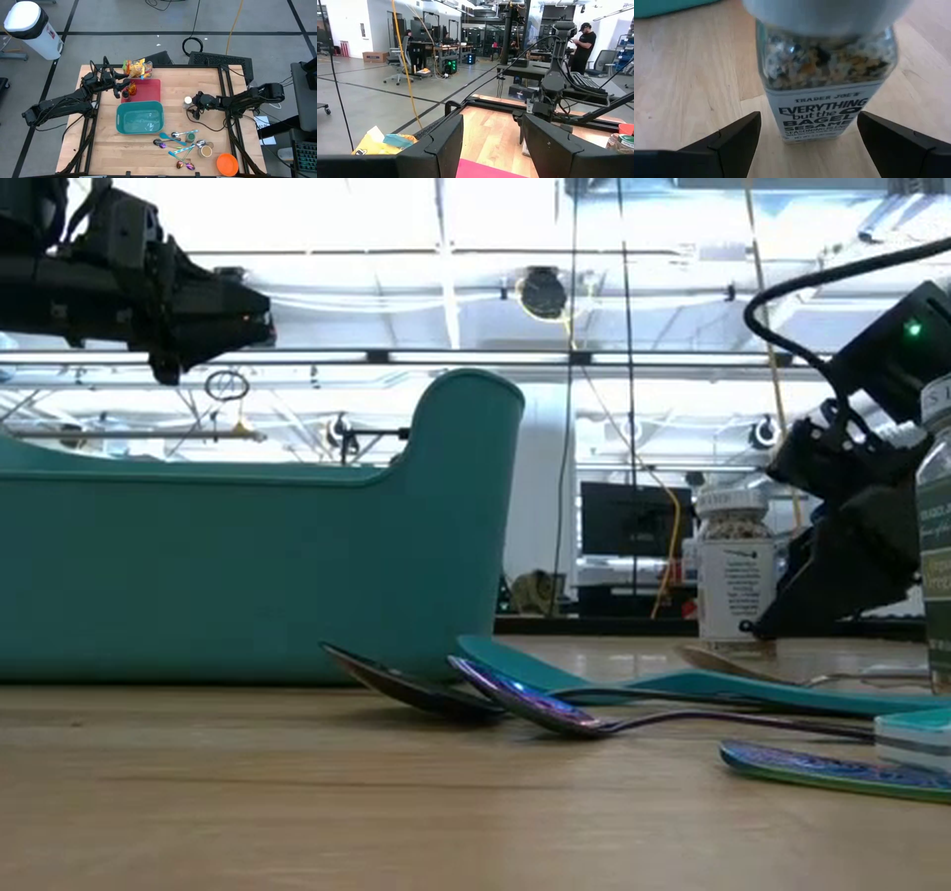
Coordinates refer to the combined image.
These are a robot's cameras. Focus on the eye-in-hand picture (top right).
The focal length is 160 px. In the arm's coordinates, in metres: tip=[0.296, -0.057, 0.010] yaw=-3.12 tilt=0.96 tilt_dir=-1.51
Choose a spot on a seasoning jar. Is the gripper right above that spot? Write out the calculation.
Seasoning jar: at (824, 74)
Where the gripper would land: (808, 123)
Offset right in the picture ≈ 0.003 m
Offset up in the picture ≈ -0.014 m (as if seen from straight overhead; perspective puts the point's pixel above the landing spot)
Picture right, in the arm's axes = (cos(yaw), sin(yaw)) = (cos(-3.12), sin(-3.12)) = (-1.000, -0.022)
Picture up, in the arm's axes = (-sin(yaw), cos(yaw)) = (0.022, -1.000)
Move = offset right × picture right + offset up × picture up = 0.003 × (-1.000, -0.022) + (-0.014) × (0.022, -1.000) = (-0.003, 0.014) m
Target = tip + move = (0.296, -0.057) + (-0.003, 0.014) = (0.293, -0.043) m
Distance to move = √((-0.003)² + 0.014²) = 0.014 m
Lined up (within 0.02 m)? 0.014 < 0.02, so yes
